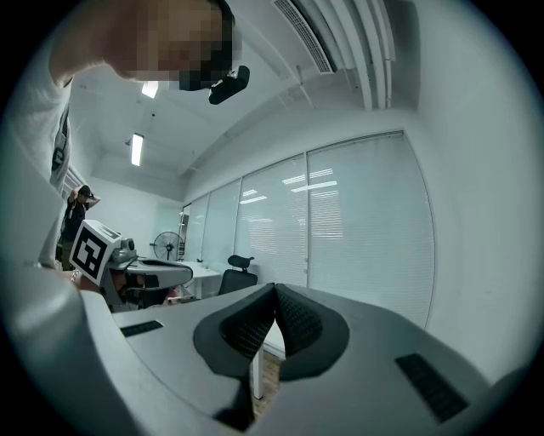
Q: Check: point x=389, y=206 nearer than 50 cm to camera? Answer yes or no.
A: no
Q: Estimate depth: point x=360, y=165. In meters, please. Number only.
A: 1.093
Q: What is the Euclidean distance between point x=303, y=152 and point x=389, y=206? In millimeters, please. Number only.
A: 1144
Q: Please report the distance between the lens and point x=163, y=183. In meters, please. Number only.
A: 3.523
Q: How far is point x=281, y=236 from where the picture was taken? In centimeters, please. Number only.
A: 149.8
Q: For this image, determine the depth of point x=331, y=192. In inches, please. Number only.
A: 48.8
